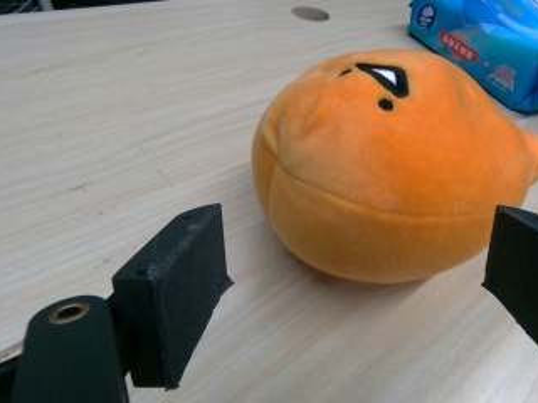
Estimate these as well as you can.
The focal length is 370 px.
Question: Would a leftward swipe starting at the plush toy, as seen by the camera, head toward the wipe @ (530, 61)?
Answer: No.

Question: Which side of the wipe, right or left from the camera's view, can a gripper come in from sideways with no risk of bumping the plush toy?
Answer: Right.

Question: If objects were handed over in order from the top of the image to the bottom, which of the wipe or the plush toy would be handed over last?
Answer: The plush toy.

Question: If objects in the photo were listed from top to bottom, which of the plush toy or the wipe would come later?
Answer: The plush toy.

